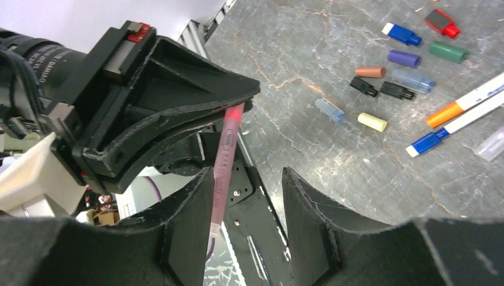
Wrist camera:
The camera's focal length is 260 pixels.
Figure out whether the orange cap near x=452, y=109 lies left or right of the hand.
I'm going with right.
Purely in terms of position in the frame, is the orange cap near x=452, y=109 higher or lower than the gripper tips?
In the frame, the orange cap near x=452, y=109 appears higher than the gripper tips.
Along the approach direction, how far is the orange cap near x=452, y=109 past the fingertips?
10.1 cm ahead.
